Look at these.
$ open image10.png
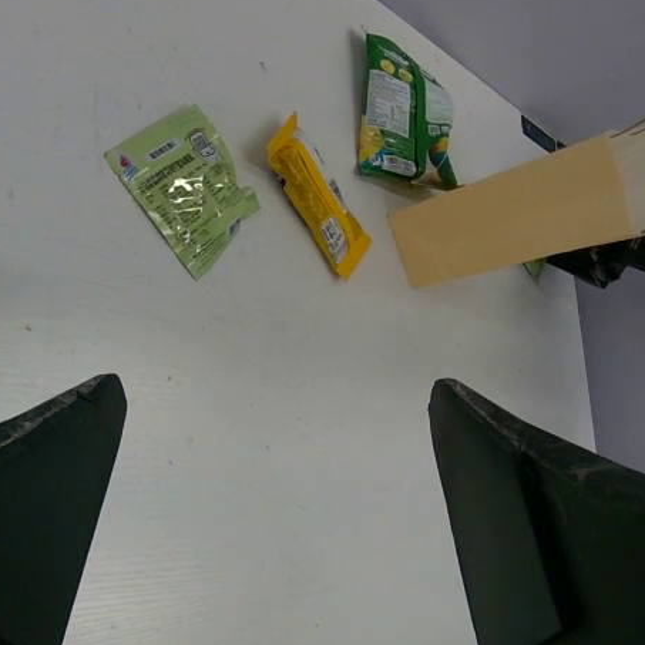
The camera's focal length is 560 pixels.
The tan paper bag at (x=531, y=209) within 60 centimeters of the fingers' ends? Yes
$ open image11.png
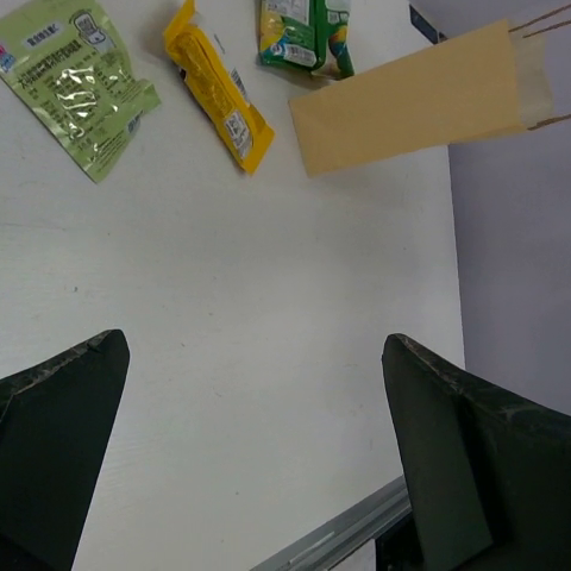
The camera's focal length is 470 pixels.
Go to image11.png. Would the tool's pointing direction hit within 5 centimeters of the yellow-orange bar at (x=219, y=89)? No
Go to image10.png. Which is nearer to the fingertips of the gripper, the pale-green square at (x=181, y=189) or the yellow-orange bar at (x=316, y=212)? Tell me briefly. The pale-green square is the closer one.
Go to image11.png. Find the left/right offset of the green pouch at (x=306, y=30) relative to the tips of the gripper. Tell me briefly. About 3.9 centimeters right, I think.
